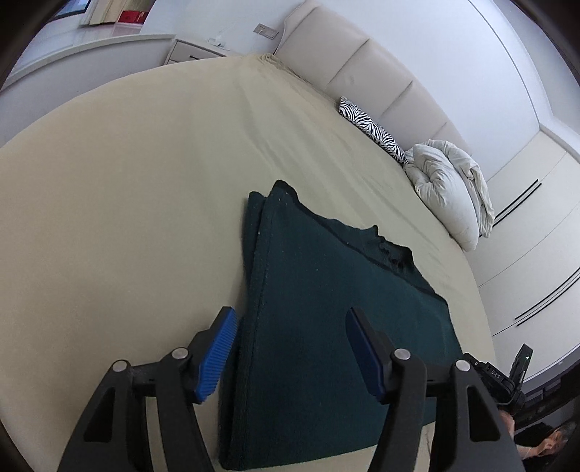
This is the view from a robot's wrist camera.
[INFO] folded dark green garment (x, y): (326, 326)
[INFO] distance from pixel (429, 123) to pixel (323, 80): 887 millimeters
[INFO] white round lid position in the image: can't see any white round lid
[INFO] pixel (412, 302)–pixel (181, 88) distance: 545 millimeters
